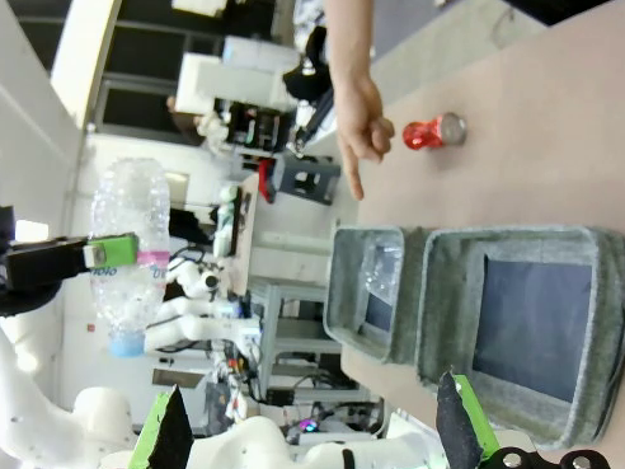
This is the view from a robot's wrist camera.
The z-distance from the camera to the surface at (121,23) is 527 cm.
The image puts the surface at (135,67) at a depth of 538 cm.
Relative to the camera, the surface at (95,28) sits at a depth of 505 cm.
